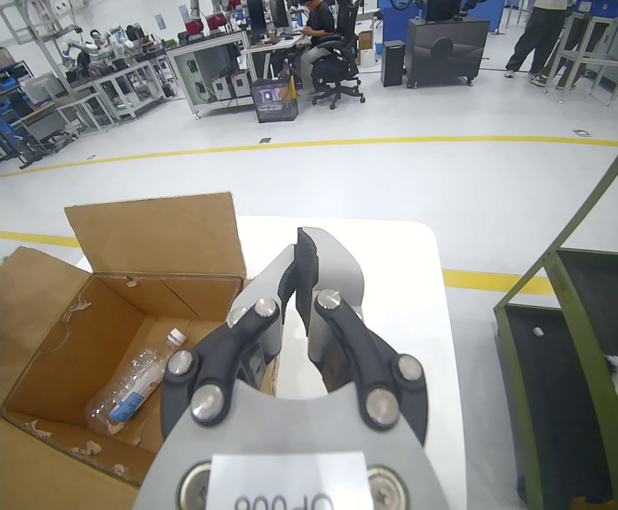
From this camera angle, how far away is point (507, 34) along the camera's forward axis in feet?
13.282

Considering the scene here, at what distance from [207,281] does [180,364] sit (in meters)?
0.298

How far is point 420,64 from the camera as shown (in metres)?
2.694

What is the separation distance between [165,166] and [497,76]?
177.54 inches

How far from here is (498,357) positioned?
0.877m

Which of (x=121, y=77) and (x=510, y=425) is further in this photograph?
(x=121, y=77)

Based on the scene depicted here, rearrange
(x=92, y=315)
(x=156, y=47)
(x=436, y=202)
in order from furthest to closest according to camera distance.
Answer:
1. (x=156, y=47)
2. (x=436, y=202)
3. (x=92, y=315)

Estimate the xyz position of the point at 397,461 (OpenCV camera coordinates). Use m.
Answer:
(0.023, 0.049, 0.050)

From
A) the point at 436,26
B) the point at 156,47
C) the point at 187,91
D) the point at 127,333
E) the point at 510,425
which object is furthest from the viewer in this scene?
the point at 156,47

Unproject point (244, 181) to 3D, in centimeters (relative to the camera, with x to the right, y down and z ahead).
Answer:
(-46.0, -58.2, 200.8)

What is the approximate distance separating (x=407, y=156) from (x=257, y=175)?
1.286 metres

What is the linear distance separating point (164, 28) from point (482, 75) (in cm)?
616.3

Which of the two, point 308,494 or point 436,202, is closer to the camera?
point 308,494

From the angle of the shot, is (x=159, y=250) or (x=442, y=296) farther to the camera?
(x=442, y=296)

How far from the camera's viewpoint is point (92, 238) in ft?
1.222

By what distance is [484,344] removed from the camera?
917 mm

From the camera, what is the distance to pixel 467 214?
1378mm

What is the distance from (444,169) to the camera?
168.8 cm

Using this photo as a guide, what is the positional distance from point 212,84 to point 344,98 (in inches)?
70.03

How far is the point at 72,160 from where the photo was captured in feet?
10.771

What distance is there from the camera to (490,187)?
149.6cm

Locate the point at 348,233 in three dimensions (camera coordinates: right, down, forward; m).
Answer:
(0.130, -0.036, 0.581)

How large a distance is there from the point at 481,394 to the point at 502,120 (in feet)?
8.346
